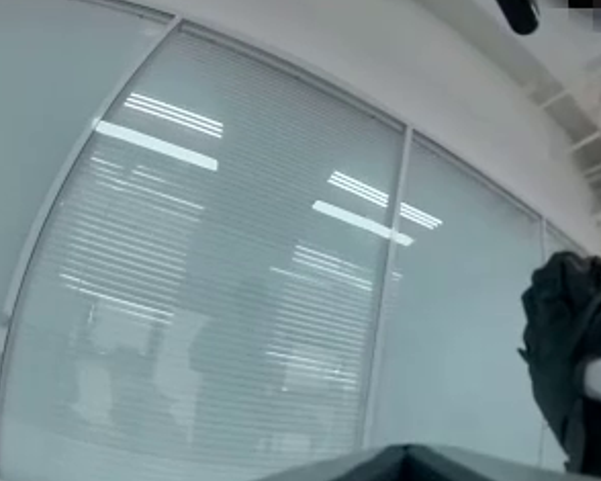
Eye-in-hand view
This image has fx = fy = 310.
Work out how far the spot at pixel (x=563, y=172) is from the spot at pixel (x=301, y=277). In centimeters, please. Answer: Roughly 303.5 centimeters.
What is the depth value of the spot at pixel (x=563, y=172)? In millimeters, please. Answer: Roughly 2471 millimeters.
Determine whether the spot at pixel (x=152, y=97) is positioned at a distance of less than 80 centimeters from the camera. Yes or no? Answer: No.
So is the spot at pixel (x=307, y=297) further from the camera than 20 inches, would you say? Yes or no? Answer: Yes.
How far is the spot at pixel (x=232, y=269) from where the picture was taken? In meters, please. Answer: Roughly 1.264 meters.
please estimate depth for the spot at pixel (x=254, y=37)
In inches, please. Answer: Roughly 65.0 inches.
